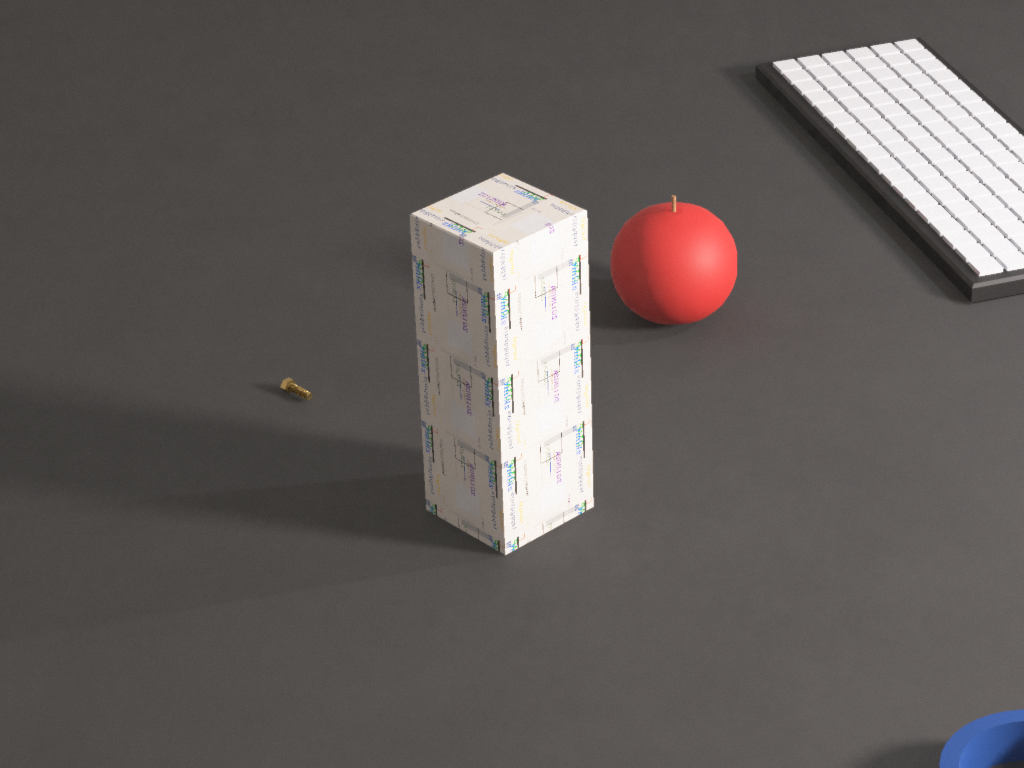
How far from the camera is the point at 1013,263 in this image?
1794mm

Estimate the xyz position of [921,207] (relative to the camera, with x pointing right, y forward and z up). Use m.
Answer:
(0.266, 1.866, 0.114)

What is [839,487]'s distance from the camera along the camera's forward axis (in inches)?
63.41

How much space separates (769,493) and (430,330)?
8.66 inches

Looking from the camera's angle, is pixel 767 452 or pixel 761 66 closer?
pixel 767 452

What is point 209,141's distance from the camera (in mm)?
2022

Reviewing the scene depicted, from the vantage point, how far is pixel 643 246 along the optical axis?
1.737 metres

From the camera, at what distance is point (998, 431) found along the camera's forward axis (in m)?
1.656

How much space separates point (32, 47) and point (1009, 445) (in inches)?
34.83

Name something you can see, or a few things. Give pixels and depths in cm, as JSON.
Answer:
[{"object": "bolt", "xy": [292, 387], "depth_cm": 171.4}]

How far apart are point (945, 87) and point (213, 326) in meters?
0.567

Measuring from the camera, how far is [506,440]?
1528 millimetres

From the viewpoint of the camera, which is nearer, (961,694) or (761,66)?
(961,694)

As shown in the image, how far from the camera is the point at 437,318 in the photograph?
1526 millimetres

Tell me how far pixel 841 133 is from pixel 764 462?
40.1 centimetres

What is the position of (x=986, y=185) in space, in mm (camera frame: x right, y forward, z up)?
(312, 1890, 130)

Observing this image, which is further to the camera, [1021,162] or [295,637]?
[1021,162]

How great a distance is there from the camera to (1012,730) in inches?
54.54
